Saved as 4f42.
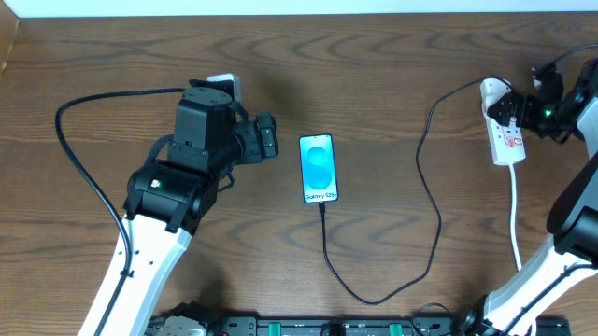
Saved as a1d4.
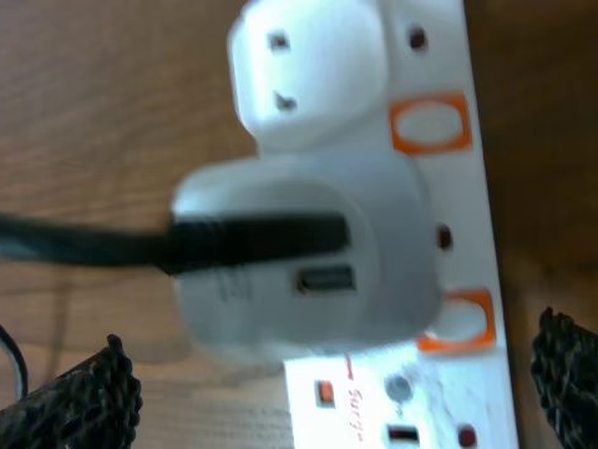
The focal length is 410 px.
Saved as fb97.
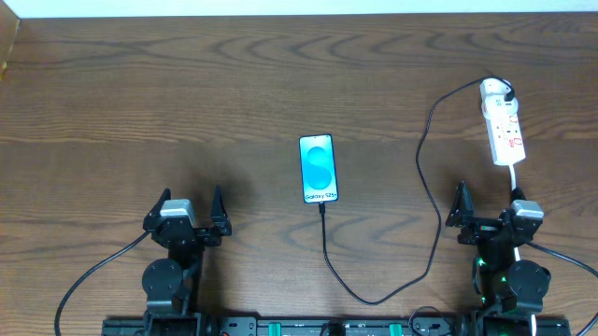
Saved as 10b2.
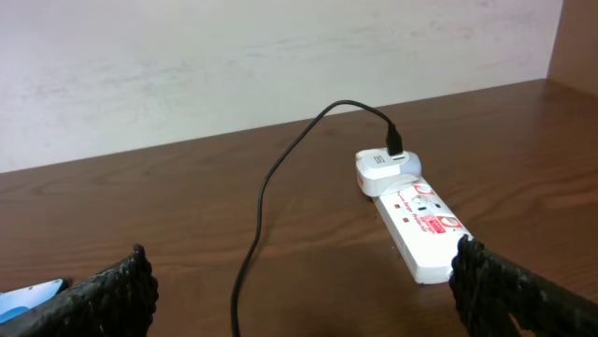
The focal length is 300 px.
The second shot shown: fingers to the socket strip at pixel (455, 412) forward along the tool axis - 0.8 cm
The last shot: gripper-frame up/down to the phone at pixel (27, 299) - down by 18.6 cm
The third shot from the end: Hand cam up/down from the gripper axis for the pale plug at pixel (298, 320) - up
